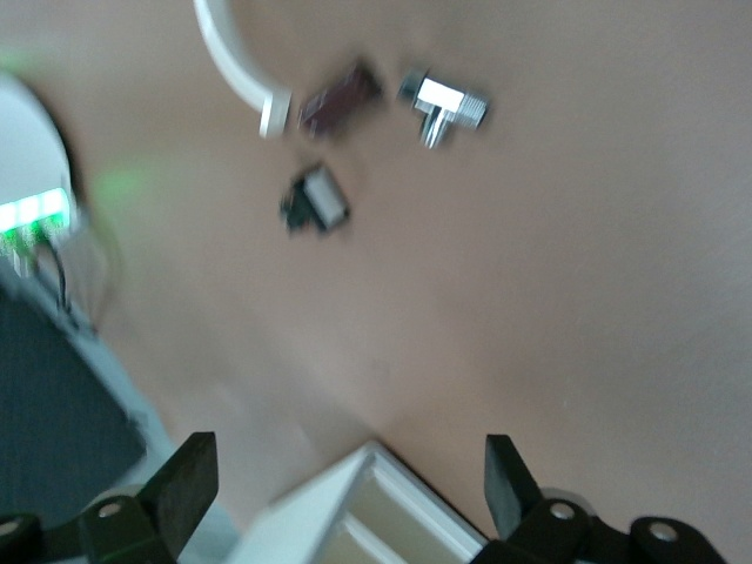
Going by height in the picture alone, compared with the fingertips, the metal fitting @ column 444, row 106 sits higher.
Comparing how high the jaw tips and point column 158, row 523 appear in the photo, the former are higher.
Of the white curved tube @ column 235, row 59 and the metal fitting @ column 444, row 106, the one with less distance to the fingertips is the metal fitting.
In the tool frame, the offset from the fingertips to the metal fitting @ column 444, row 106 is 5.2 cm right, 16.7 cm up and 14.3 cm forward.
